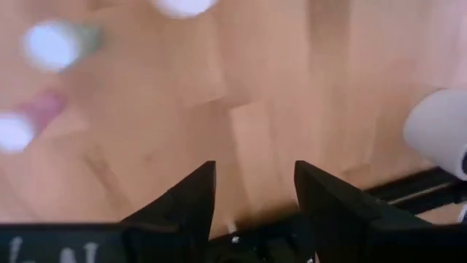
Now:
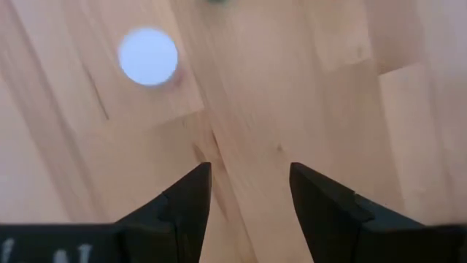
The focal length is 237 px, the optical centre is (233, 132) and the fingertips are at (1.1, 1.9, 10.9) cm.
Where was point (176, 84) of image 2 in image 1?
[59, 112]
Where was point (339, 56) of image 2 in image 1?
[198, 92]
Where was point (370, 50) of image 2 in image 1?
[224, 89]
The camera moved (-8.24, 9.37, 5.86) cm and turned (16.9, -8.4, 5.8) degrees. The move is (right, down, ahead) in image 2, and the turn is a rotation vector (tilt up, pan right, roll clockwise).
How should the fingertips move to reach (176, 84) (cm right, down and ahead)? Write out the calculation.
Same point in image 1: (59, 112)
Lens distortion: small
With the camera's turn undone = (59, 112) rotated by (-16.9, 8.4, -5.8) degrees = (106, 196)
Shift in y = 196 - 84 = 112 px
Pixels from centre = 196 - 132 = 64 px
Depth = (focal length * move down - pixels from centre * move ahead) / shift = (237 * 9.37 - 64 * 5.86) / 112 = (2220.69 - 375.04) / 112 = 1845.65 / 112 = 16.5 cm
Right of the camera = (x - centre x) * depth / focal length = (176 - 233) * 16.5 / 237 = -4.0 cm
Down from the camera = (y - centre y) * depth / focal length = (84 - 132) * 16.5 / 237 = -3.3 cm
Offset = (right, down, depth) - fingertips = (-4.0, -3.3, 16.5) - (1.1, 1.9, 10.9) = (-5.1, -5.2, 5.6) cm
Between the fingers? no
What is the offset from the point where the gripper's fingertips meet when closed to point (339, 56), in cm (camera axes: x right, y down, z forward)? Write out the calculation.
Same point in image 1: (198, 92)
Lens distortion: small
With the camera's turn undone = (198, 92) rotated by (-16.9, 8.4, -5.8) degrees = (233, 164)
Shift in y = 164 - 56 = 108 px
Pixels from centre = 164 - 132 = 32 px
Depth = (focal length * move down - pixels from centre * move ahead) / shift = (237 * 9.37 - 32 * 5.86) / 108 = (2220.69 - 187.52) / 108 = 2033.17 / 108 = 18.8 cm
Right of the camera = (x - centre x) * depth / focal length = (339 - 233) * 18.8 / 237 = 8.4 cm
Down from the camera = (y - centre y) * depth / focal length = (56 - 132) * 18.8 / 237 = -6.0 cm
Offset = (right, down, depth) - fingertips = (8.4, -6.0, 18.8) - (1.1, 1.9, 10.9) = (7.3, -7.9, 7.9) cm
Between the fingers? no
